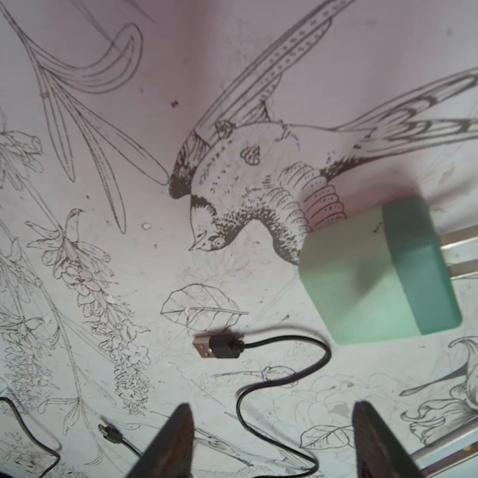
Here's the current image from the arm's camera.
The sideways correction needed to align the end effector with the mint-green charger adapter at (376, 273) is 32 millimetres to the right.
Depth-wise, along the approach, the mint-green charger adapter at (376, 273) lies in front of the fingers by 25 millimetres.
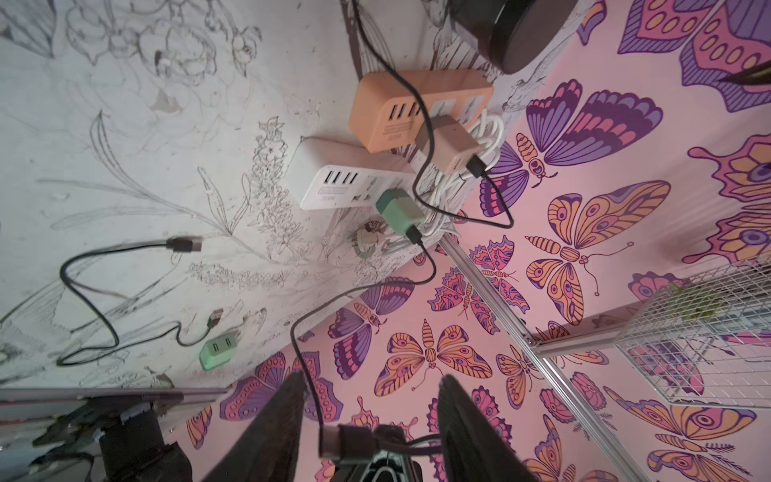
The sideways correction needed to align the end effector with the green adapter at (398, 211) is 29 millimetres to the right.
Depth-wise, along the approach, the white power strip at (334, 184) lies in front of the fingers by 168 millimetres.
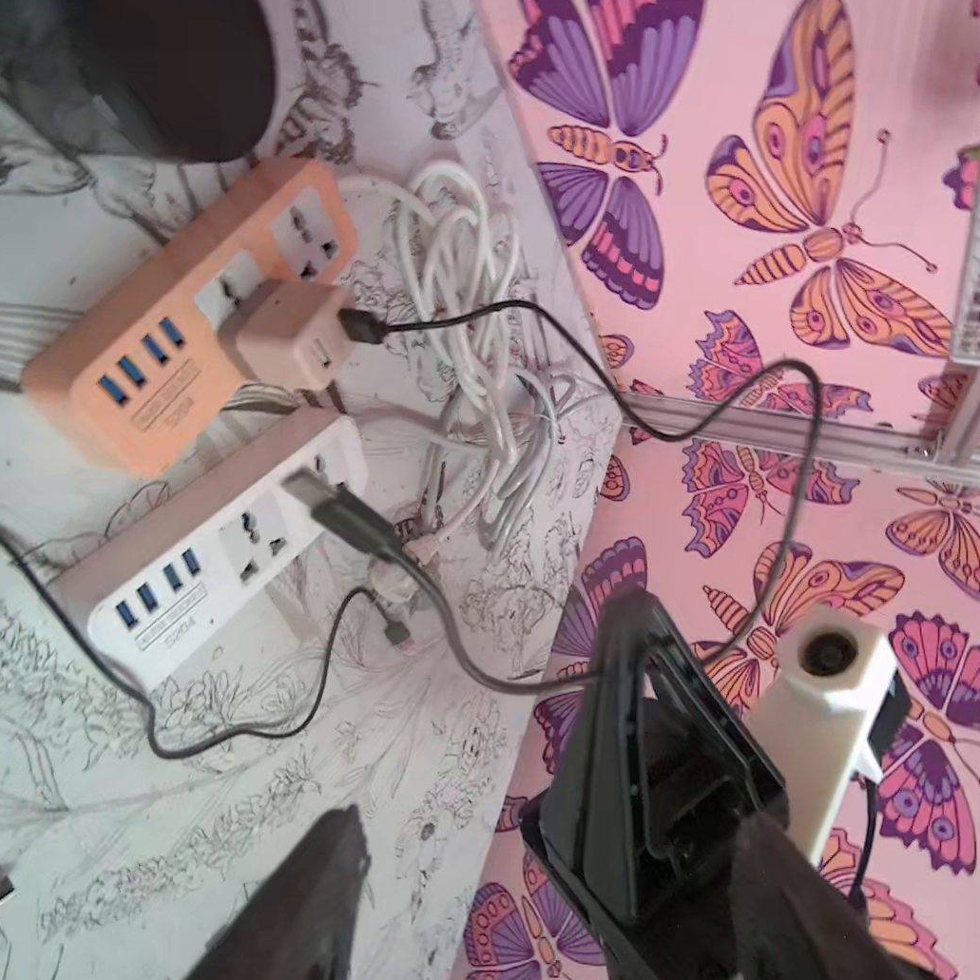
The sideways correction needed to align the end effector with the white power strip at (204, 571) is 156 millimetres to the left.
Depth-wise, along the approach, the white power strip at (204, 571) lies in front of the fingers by 178 millimetres.
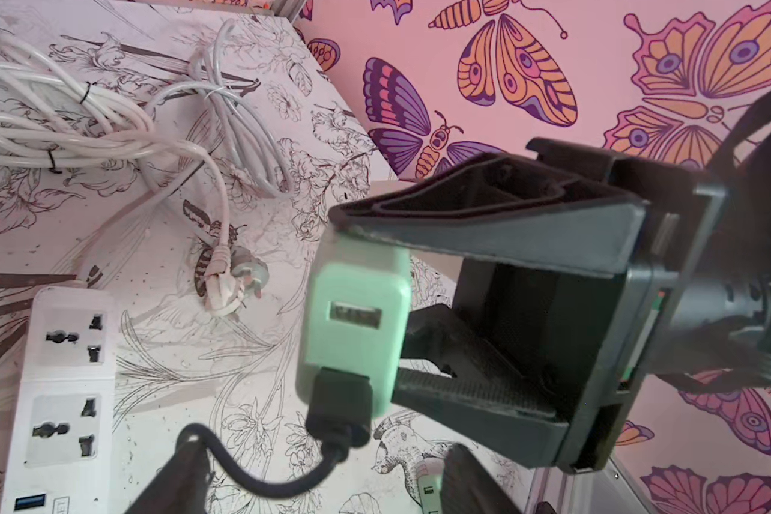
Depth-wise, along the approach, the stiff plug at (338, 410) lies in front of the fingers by 6 millimetres.
